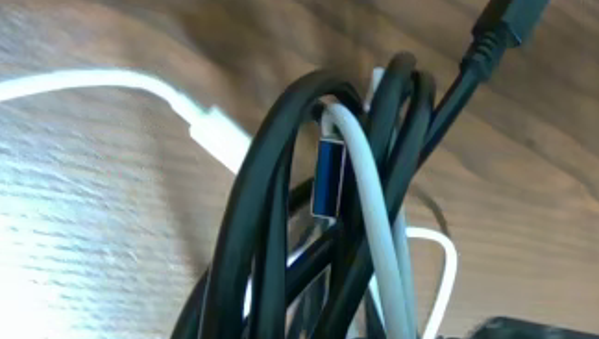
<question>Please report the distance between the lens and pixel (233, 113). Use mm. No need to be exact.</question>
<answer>That's 194 mm.</answer>
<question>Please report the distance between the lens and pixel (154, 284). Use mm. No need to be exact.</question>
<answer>That's 202 mm.</answer>
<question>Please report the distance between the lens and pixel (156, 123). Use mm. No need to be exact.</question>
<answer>That's 186 mm.</answer>
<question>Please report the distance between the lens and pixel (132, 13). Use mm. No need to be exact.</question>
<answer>That's 174 mm.</answer>
